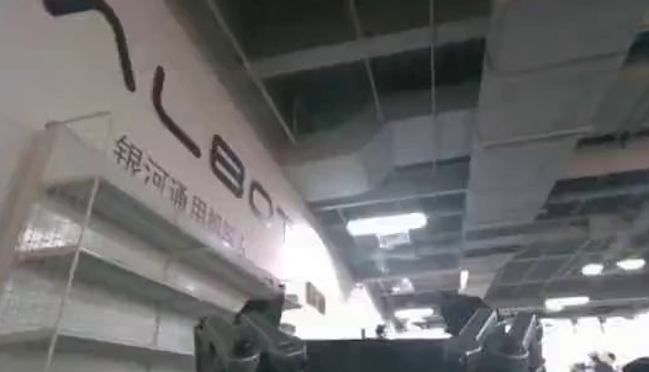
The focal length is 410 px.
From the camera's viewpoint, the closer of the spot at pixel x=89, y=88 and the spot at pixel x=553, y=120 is the spot at pixel x=89, y=88.
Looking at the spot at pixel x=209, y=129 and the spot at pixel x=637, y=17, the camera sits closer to the spot at pixel x=637, y=17.
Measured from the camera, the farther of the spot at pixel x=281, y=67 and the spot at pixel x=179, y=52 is the spot at pixel x=281, y=67.
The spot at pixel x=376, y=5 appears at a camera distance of 4.12 meters.
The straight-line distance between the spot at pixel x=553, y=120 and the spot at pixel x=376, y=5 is 2.10 meters.
